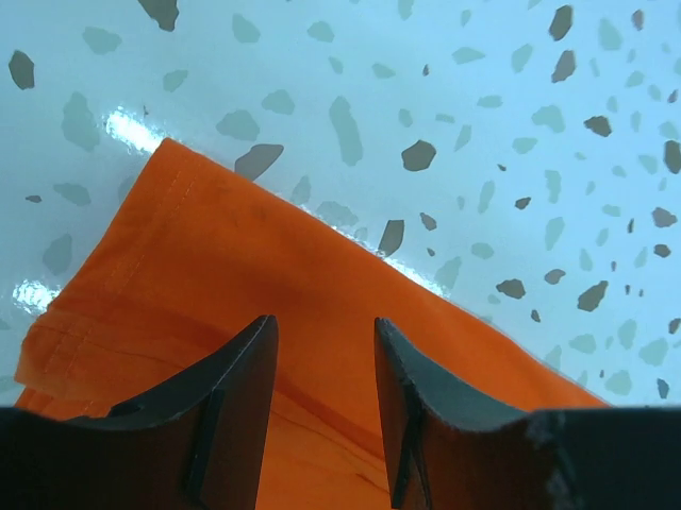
Input: Align with the orange cloth at (202, 252): left or right?
Output: Left, I think.
Input: Estimate how much forward motion is left before the fingertips come level with the orange cloth at (202, 252). Report lengths in millimetres. A rough figure will do.
Output: 37 millimetres ahead.
